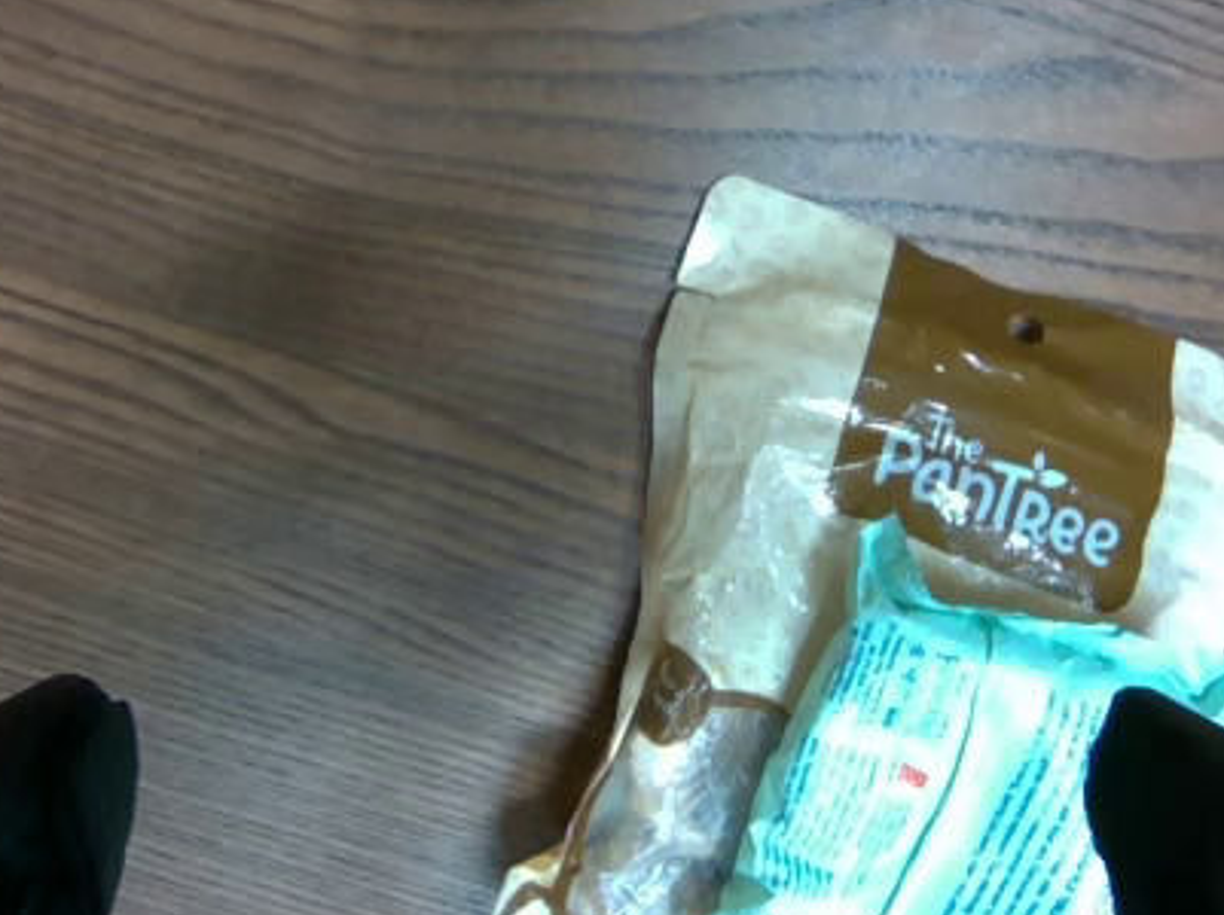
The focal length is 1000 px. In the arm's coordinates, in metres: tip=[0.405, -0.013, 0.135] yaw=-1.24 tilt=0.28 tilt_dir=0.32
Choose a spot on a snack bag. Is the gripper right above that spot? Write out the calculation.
Snack bag: pixel (1088, 462)
Going straight down, the gripper lands at: (588, 427)
Offset right in the picture ≈ 0.107 m
Offset up in the picture ≈ -0.001 m
Picture right, in the arm's axes = (cos(yaw), sin(yaw)) = (cos(-1.24), sin(-1.24)) = (0.325, -0.946)
Picture up, in the arm's axes = (-sin(yaw), cos(yaw)) = (0.946, 0.325)
Move = offset right × picture right + offset up × picture up = 0.107 × (0.325, -0.946) + (-0.001) × (0.946, 0.325) = (0.034, -0.102) m
Goal = tip + move = (0.405, -0.013) + (0.034, -0.102) = (0.439, -0.115) m
Length of the move = √(0.034² + (-0.102)²) = 0.108 m
Lined up (within 0.02 m)? 0.108 ≥ 0.02, so no
